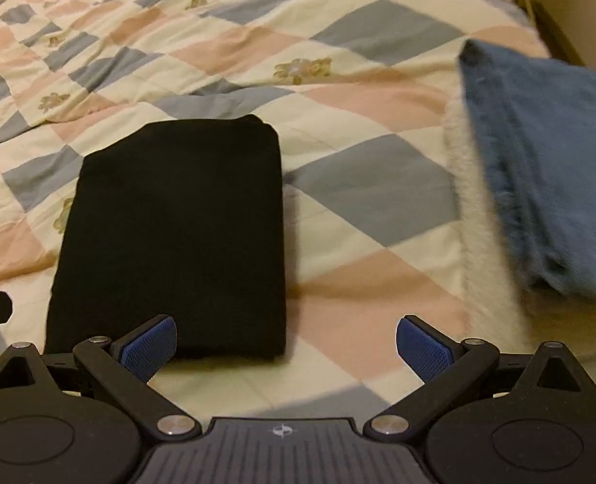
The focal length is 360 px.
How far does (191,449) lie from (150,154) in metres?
0.353

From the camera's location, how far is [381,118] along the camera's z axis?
0.411 m

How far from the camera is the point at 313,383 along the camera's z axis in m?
0.278

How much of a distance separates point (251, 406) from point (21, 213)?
42.6cm

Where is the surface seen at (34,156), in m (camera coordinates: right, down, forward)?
(-0.425, -0.138, 0.464)

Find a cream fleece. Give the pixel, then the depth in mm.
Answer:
(480, 220), 295 mm

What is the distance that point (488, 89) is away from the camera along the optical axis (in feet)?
0.851

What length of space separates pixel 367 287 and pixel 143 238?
8.38 inches

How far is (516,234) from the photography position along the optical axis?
239mm

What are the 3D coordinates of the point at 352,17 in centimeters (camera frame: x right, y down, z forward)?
(8.4, -34.0, 47.1)

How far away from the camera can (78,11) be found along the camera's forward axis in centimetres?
73.2

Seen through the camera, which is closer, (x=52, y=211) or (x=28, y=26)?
(x=52, y=211)

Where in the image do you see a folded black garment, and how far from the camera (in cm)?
(176,239), 31.5 cm

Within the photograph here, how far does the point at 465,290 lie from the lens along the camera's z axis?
319 mm

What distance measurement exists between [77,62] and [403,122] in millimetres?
628

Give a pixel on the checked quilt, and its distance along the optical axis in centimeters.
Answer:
[336,70], 45.9 centimeters

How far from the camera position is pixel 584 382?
64 mm

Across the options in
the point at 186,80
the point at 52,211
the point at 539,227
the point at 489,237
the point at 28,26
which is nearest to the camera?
the point at 539,227

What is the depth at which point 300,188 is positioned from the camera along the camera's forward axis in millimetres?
377

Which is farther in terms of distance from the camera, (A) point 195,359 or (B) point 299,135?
(B) point 299,135
